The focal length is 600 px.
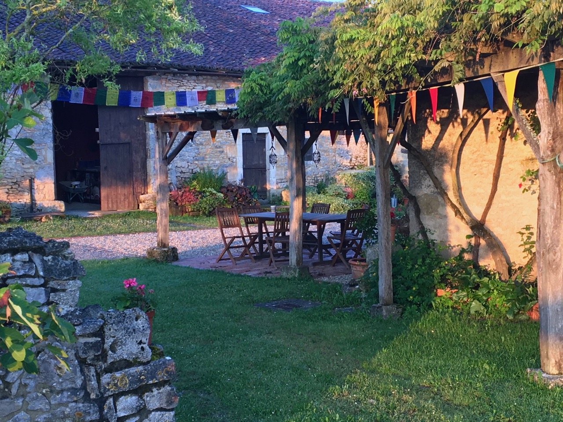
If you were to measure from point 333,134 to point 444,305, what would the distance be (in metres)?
4.40

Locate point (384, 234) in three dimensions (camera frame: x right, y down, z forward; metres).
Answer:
(1.05, 0.25, 6.12)

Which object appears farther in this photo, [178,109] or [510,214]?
[178,109]

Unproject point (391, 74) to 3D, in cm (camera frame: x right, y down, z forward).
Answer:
(94, -118, 514)

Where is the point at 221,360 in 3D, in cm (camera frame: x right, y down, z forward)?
(-50, 125, 498)

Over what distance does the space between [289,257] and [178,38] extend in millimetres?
3706

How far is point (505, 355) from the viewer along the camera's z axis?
4.84 meters

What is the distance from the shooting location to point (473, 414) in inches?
151

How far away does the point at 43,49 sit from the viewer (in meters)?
11.4

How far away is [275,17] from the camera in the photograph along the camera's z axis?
22.2 m

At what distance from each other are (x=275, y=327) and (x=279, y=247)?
6.34 meters

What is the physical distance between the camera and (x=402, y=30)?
460cm

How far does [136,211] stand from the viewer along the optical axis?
643 inches

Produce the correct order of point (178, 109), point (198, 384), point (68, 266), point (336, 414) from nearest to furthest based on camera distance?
point (68, 266)
point (336, 414)
point (198, 384)
point (178, 109)

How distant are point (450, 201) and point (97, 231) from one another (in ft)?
30.2

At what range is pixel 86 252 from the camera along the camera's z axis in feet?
36.1

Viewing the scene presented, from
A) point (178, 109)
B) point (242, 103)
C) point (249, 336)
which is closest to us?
point (249, 336)

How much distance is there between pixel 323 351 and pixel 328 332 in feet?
1.85

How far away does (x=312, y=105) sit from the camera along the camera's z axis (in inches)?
248

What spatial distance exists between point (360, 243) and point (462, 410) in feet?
17.6

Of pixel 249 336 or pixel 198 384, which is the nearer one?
pixel 198 384

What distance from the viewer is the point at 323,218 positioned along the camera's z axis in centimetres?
931

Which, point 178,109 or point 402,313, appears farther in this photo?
point 178,109
